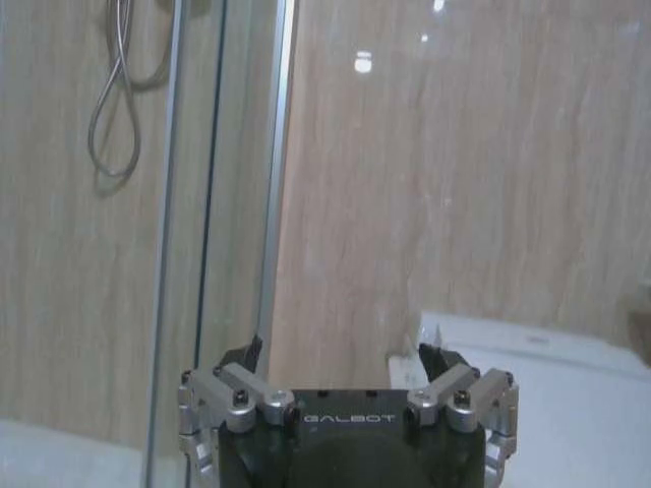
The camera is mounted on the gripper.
Prompt: How much distance lies between the surface at (x=459, y=139) and the surface at (x=76, y=34), point to point?
Response: About 109.9 cm.

Prompt: Let me know the depth of the surface at (x=511, y=265).
Response: 85.4 cm from the camera.

Prompt: What's the depth to the surface at (x=96, y=299)?
Response: The camera is 95.0 cm from the surface at (x=96, y=299).

Prompt: Range to the surface at (x=459, y=139)?
Response: I'd estimate 86.8 cm.

Prompt: How much distance lies between the surface at (x=322, y=48) and the surface at (x=511, y=265), point to point?
Response: approx 66.5 cm

Prompt: What's the camera's distance to the surface at (x=282, y=114)?
Response: It's about 88.1 cm away.

